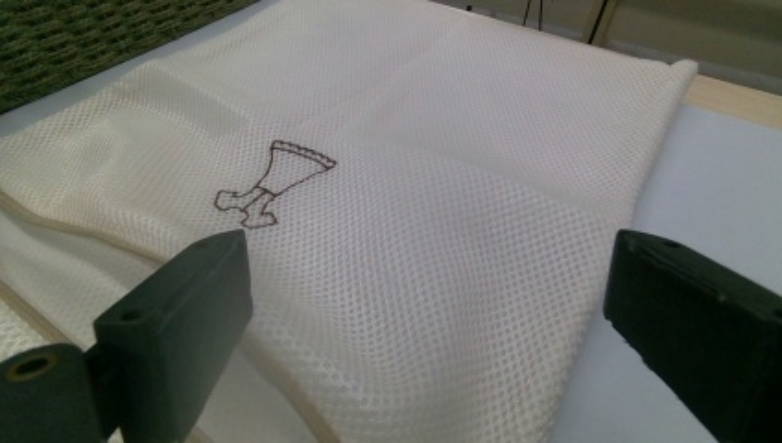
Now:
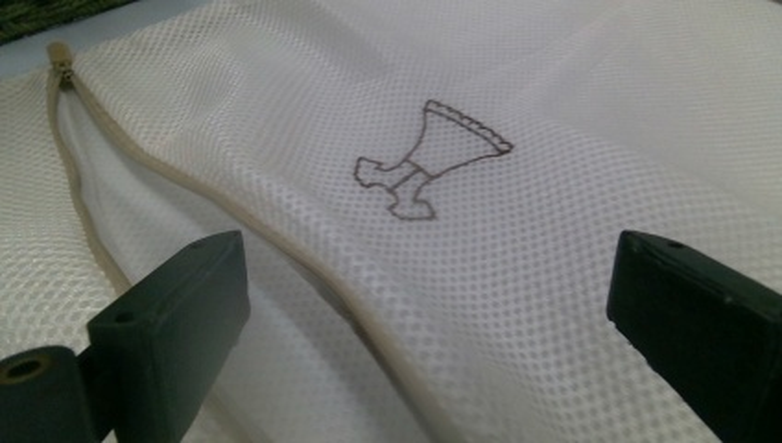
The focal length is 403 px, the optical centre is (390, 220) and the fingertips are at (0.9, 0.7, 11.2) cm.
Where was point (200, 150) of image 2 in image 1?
[84, 205]
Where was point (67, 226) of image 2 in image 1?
out of view
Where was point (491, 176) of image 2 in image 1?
[320, 186]
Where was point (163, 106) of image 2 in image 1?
[53, 179]
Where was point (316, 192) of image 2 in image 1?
[181, 220]
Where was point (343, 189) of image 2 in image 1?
[204, 214]
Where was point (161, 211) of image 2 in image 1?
[52, 256]
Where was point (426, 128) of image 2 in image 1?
[273, 161]
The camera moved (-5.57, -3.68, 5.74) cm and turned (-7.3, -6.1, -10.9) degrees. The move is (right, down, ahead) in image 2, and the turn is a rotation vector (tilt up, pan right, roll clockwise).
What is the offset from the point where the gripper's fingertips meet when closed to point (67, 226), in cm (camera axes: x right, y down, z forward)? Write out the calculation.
Match in image 1: out of view, so can't triangulate
Estimated depth ≈ 16.6 cm
Right of the camera ≈ -13.5 cm
Down from the camera ≈ 0.2 cm
Offset = (right, down, depth) − fingertips = (-13.5, 0.2, 16.6) − (0.9, 0.7, 11.2) = (-14.4, -0.5, 5.4) cm
Is that point where the fingertips would close? no
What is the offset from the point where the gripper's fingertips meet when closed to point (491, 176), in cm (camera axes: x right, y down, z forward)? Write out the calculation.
Match in image 1: (320, 186)
Lens distortion: small
With the camera's turn undone = (320, 186) rotated by (7.3, 6.1, 10.9) degrees = (375, 126)
Disparity in x = 375 − 491 = -116 px
Pixels from centre = 375 − 390 = -15 px
Depth = (focal length × move right − pixels from centre × move ahead) ÷ disparity = (403 × (-5.57) − (-15) × 5.74) ÷ (-116) = (-2244.71 − (-86.1)) ÷ (-116) = -2158.61 ÷ (-116) = 18.6 cm
Right of the camera = (x − centre x) × depth ÷ focal length = (491 − 390) × 18.6 ÷ 403 = 4.7 cm
Down from the camera = (y − centre y) × depth ÷ focal length = (176 − 220) × 18.6 ÷ 403 = -2.0 cm
Offset = (right, down, depth) − fingertips = (4.7, -2.0, 18.6) − (0.9, 0.7, 11.2) = (3.8, -2.7, 7.4) cm
Is that point where the fingertips would close? no
